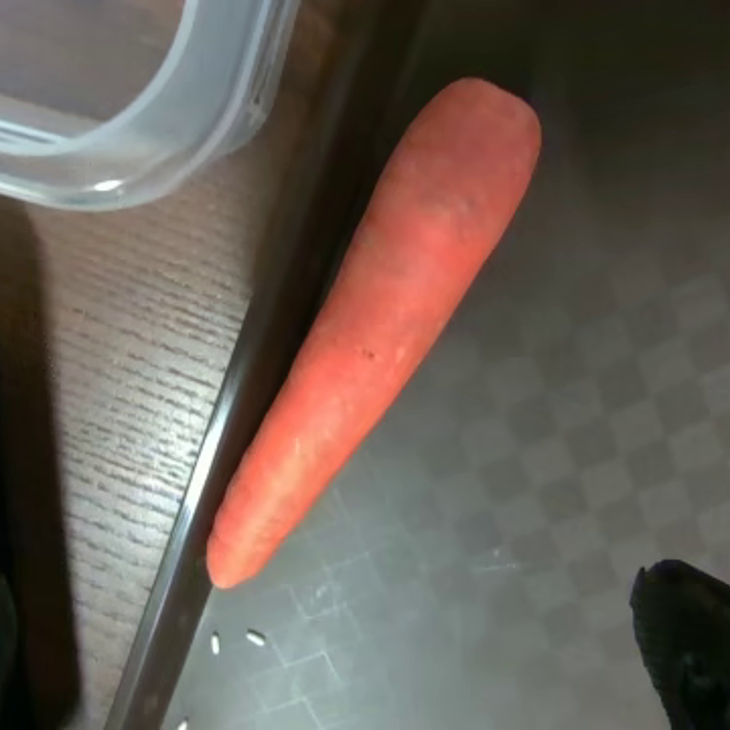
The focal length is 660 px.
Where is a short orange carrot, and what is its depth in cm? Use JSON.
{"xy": [457, 173], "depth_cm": 13.5}
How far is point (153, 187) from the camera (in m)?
0.168
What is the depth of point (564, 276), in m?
0.168
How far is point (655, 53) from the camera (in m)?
0.154
